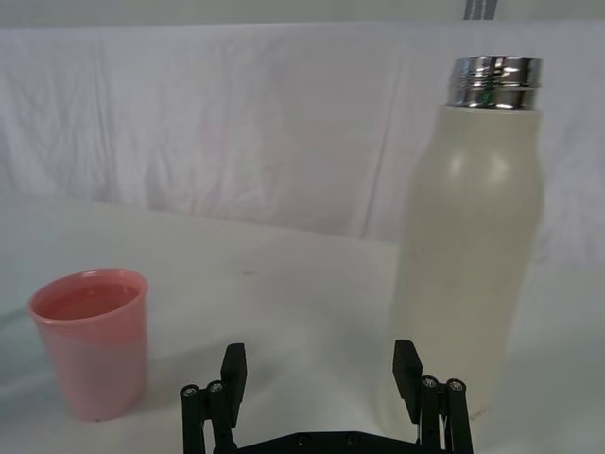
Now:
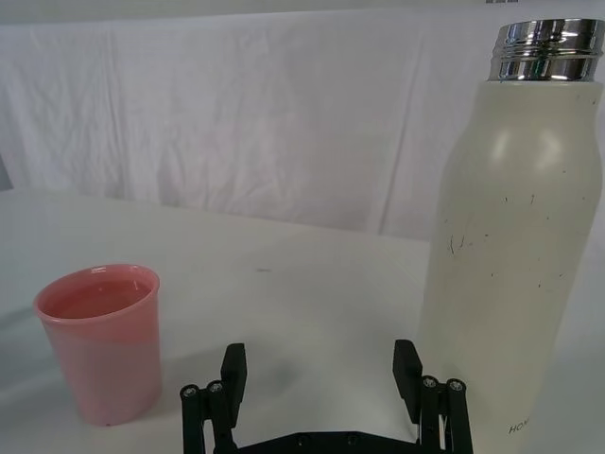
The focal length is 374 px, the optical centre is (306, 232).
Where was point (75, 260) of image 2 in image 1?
[63, 264]
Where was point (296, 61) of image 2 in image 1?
[282, 71]
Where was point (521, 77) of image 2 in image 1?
[473, 104]
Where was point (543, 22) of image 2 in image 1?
[491, 58]
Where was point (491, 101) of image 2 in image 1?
[448, 124]
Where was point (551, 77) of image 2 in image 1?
[497, 105]
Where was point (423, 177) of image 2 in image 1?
[404, 183]
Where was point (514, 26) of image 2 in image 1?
[467, 59]
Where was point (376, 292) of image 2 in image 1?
[357, 295]
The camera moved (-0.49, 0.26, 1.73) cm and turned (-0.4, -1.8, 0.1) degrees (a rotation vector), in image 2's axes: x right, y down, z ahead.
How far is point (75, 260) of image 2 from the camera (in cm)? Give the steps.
Same point in image 1: (63, 264)
Lens distortion: small
Without the rotation = (63, 264) rotated by (0.4, 1.8, -0.1) degrees = (80, 261)
Shift in x = 80 - 75 = 5 px, too small to triangulate
Depth ~ 45.7 cm
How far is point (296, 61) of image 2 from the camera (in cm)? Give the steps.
Same point in image 1: (282, 71)
Lens distortion: small
Without the rotation = (282, 71) rotated by (0.4, 1.8, -0.1) degrees = (293, 68)
Shift in y = 68 - 61 = 7 px, too small to triangulate
Depth ~ 56.4 cm
